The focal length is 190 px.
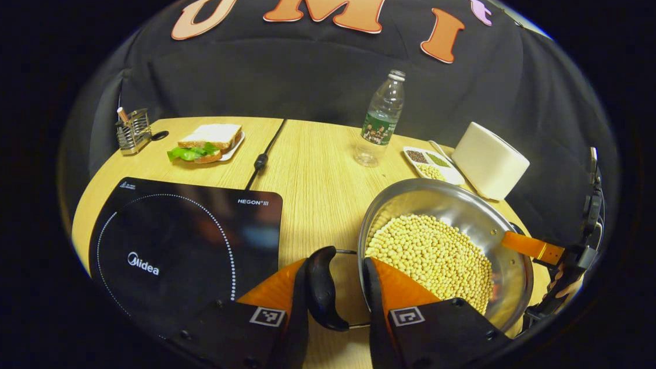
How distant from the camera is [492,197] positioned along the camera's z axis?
0.366 metres

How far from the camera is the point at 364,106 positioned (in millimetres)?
566

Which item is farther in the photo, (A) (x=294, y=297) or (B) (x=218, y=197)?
(B) (x=218, y=197)

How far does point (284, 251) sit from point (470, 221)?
0.287 meters

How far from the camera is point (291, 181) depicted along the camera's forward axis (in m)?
0.306

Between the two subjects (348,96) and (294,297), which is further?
(348,96)

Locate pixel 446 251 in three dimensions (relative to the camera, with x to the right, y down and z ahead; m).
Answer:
(0.165, 0.108, 0.208)

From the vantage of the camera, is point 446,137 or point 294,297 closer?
point 294,297

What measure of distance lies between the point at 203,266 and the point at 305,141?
0.371 m

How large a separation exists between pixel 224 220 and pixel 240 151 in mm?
234

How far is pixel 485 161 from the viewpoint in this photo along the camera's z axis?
1.179 feet

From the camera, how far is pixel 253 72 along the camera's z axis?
435mm

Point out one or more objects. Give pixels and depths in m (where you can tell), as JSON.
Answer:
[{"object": "black induction cooktop", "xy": [186, 244]}, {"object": "metal holder", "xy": [132, 130]}, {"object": "plastic bottle", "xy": [381, 119], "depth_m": 0.322}, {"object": "white toaster", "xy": [488, 159], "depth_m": 0.345}, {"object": "sandwich plate", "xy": [206, 142], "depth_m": 0.284}, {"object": "steel pot", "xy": [488, 220], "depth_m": 0.212}]

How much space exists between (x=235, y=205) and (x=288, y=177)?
13.5cm

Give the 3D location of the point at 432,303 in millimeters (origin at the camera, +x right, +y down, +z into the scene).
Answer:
(52, 69, 65)

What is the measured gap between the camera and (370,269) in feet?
0.393

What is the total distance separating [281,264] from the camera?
0.186 meters

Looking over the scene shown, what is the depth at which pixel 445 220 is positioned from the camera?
25.0cm
